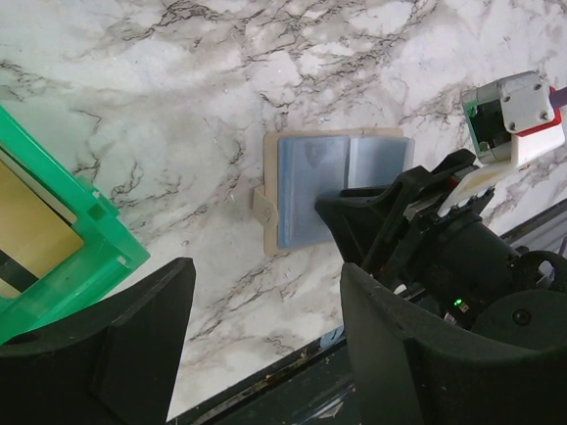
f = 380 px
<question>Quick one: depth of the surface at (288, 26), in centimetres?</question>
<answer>29.8 cm</answer>
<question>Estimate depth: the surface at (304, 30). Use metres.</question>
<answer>0.306 m</answer>
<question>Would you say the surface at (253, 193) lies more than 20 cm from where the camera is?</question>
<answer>Yes</answer>
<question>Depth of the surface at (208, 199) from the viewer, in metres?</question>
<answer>0.294 m</answer>
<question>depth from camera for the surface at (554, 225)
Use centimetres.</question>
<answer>62.8 cm</answer>
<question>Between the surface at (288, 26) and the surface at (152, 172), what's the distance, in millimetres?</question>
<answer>152 mm</answer>
